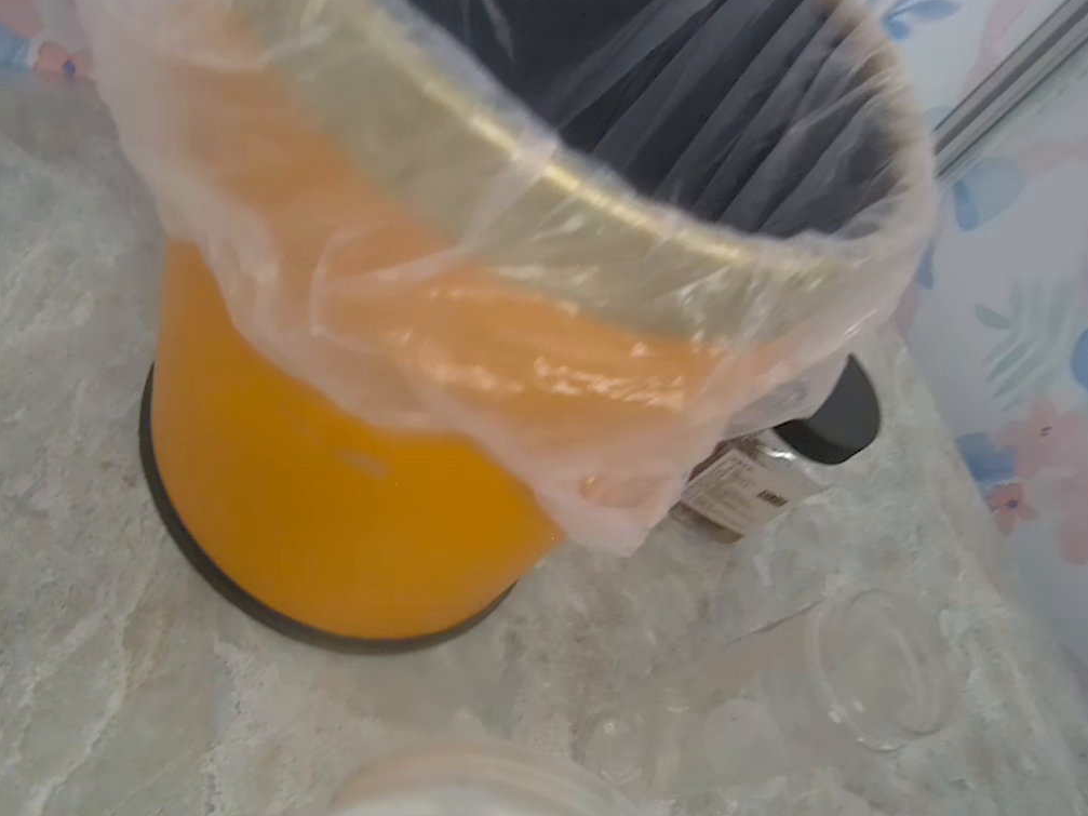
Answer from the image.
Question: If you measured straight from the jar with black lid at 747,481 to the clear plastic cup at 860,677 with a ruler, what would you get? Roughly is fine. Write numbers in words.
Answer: two hundred four millimetres

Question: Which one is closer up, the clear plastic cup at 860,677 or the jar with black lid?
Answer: the clear plastic cup

